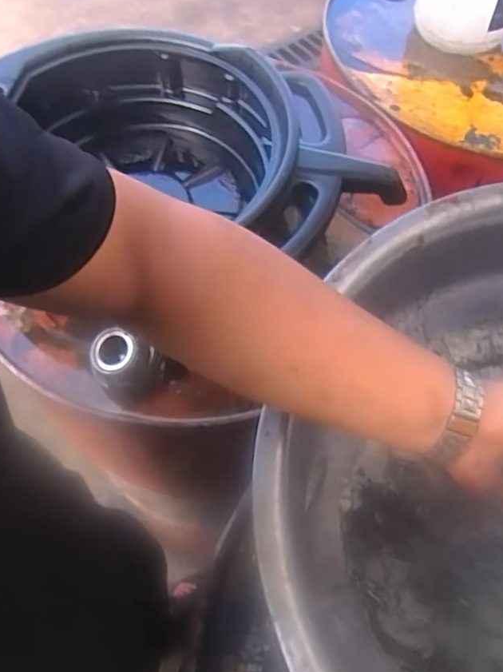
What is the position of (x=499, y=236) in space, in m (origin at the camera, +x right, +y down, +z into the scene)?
(0.229, -0.092, 0.526)

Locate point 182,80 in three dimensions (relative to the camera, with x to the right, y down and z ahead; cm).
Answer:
(-9.1, -34.4, 76.4)

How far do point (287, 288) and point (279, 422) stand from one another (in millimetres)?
129

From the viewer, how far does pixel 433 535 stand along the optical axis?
545mm

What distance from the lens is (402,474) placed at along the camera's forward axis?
55.9 cm

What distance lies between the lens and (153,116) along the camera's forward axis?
0.77 m

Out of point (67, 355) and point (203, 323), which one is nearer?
point (203, 323)

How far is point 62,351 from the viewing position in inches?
25.22

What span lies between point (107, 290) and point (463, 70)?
0.79 m

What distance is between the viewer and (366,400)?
1.239 feet

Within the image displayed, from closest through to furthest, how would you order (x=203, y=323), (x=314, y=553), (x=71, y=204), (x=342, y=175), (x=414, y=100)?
(x=71, y=204)
(x=203, y=323)
(x=314, y=553)
(x=342, y=175)
(x=414, y=100)

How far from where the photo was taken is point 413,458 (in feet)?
1.84

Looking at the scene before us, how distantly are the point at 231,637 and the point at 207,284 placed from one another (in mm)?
326

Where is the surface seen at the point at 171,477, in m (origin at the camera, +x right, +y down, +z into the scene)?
(-0.113, 0.199, 0.859)

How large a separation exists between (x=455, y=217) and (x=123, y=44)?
0.46 m

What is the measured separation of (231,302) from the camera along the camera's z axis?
36.0 cm

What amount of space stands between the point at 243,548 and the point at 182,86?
579 mm

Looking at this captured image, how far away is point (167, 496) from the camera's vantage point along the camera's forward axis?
2.801 ft

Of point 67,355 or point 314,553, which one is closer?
point 314,553

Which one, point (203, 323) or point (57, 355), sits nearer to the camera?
point (203, 323)

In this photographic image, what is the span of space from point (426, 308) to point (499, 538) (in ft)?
0.73

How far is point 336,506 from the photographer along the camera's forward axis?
0.54 meters

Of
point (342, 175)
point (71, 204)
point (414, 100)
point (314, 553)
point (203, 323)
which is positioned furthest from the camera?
point (414, 100)
